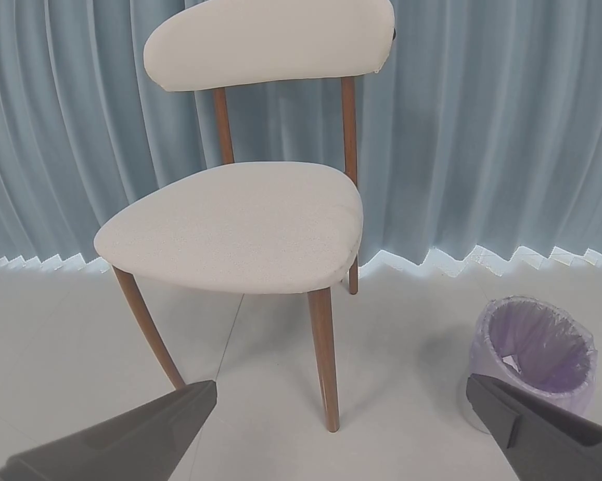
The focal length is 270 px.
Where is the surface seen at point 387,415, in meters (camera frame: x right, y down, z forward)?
(0.180, 0.384, 0.499)

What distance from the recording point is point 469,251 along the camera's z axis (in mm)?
845

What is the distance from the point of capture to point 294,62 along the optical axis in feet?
1.46

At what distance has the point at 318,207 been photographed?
1.193ft

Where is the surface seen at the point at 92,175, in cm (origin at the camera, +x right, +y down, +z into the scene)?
(-73.0, -22.6, 81.2)

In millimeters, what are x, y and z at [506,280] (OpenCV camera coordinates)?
(727, 140, 787)

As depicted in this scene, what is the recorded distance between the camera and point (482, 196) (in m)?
0.71

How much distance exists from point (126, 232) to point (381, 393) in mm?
596

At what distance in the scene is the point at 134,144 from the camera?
2.478 ft

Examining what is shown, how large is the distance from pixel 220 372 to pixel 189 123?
0.69 metres

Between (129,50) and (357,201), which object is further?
(129,50)

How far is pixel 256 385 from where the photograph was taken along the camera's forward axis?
0.60 metres

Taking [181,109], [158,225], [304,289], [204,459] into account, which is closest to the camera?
[304,289]

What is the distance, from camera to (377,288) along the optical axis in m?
0.84

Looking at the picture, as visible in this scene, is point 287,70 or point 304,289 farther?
point 287,70

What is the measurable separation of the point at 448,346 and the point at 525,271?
0.53 meters

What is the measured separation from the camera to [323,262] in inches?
10.90

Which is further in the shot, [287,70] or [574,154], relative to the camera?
[574,154]

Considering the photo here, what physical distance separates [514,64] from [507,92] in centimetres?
8.5

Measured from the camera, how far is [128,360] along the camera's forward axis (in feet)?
2.15

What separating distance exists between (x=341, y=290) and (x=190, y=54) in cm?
74.3

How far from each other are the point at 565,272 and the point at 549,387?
2.323ft

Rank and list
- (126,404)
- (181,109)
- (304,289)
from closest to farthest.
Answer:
(304,289), (126,404), (181,109)
